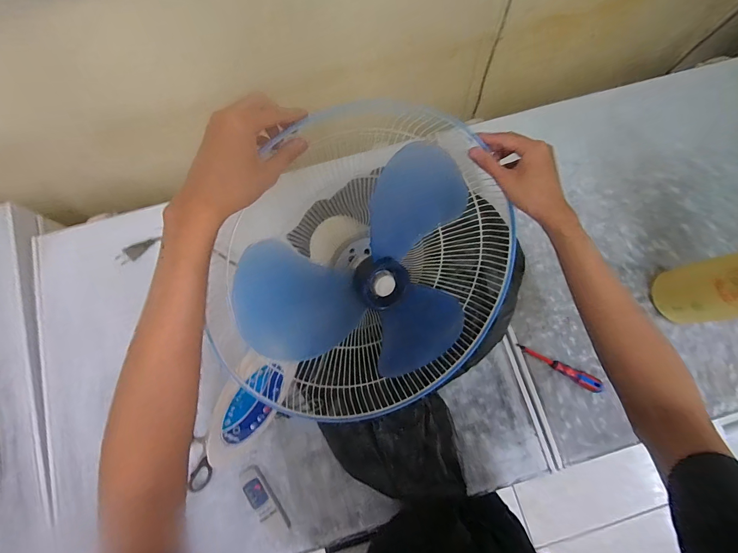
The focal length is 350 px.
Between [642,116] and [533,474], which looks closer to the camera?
[533,474]

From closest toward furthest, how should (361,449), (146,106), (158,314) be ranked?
(158,314) → (361,449) → (146,106)

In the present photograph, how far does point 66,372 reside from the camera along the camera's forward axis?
658 mm

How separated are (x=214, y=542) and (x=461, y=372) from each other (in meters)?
0.503

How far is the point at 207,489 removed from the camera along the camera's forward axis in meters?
0.585

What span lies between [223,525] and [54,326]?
1.620ft

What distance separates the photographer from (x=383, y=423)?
0.590m

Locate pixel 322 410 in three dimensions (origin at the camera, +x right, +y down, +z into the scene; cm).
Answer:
(-7.3, 21.1, 54.3)

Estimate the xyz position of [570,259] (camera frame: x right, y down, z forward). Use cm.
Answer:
(24.3, -2.1, 41.7)

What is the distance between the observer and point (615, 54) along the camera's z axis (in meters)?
0.989

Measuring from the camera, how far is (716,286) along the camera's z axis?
538 mm

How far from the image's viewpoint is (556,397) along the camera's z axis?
2.091ft

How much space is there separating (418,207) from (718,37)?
1228 mm

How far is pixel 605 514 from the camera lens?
1438mm

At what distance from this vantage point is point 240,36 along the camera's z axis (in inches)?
31.21

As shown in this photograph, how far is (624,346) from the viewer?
38.4cm

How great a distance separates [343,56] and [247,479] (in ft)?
3.124

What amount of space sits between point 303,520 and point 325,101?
0.964 meters

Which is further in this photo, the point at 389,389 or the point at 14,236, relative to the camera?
the point at 14,236

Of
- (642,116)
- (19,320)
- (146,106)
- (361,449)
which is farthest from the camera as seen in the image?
(146,106)

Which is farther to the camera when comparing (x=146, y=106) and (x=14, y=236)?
(x=146, y=106)

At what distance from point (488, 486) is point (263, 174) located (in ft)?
2.034

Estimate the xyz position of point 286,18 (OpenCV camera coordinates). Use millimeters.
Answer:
(-187, -586, 784)
